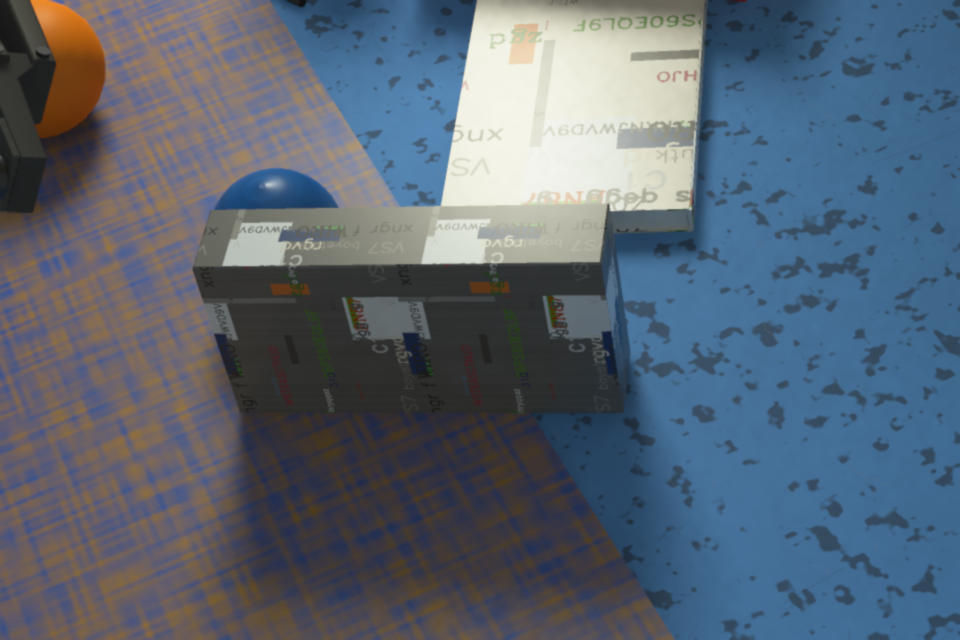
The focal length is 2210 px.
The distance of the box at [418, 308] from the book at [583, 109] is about 8.3 inches.
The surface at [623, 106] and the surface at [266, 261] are 9.9 inches apart.
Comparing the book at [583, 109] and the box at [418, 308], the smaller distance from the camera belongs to the box.
